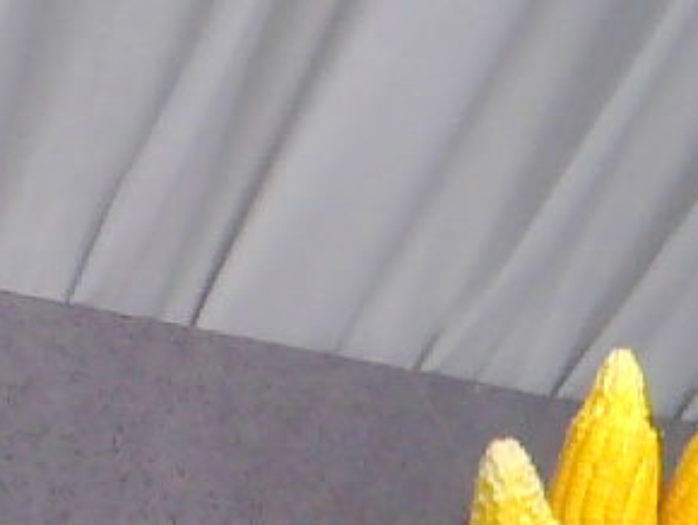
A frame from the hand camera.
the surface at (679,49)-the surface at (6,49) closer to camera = surface at (6,49)
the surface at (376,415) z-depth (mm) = 783
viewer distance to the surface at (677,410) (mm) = 990
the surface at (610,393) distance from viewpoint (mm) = 479
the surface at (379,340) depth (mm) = 844
